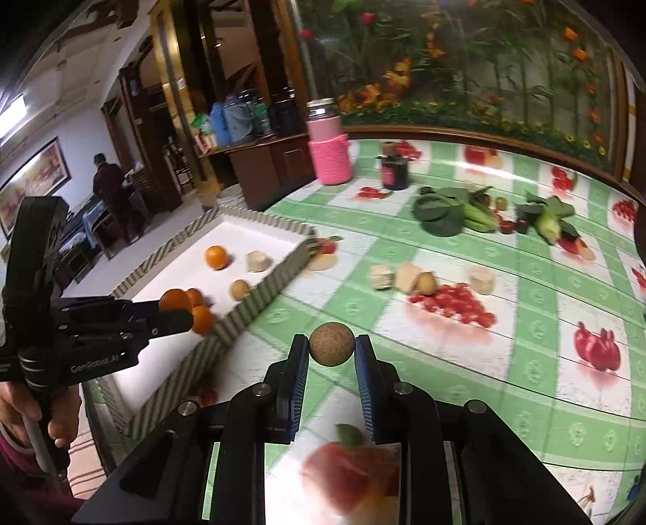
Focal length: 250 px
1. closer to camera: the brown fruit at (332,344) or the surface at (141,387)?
The brown fruit at (332,344).
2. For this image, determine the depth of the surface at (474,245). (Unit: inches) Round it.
11 inches.
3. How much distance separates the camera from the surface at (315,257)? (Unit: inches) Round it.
13 inches.
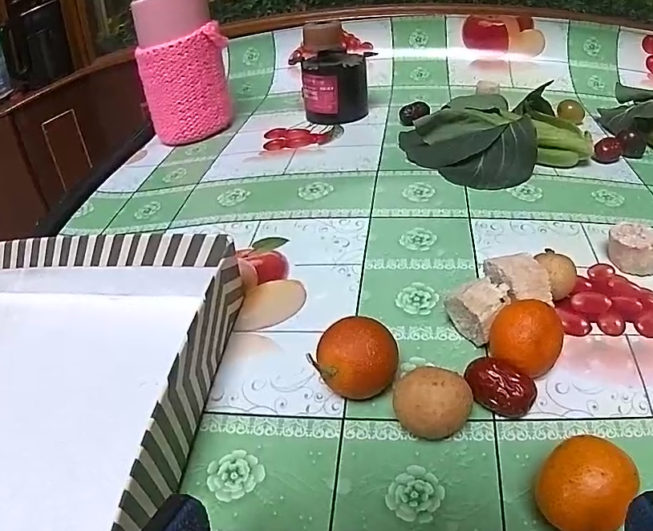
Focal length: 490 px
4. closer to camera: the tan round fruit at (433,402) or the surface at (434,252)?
The tan round fruit at (433,402).
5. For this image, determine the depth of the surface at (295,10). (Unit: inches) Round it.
45 inches.
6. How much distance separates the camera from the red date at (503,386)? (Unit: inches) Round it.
6 inches.
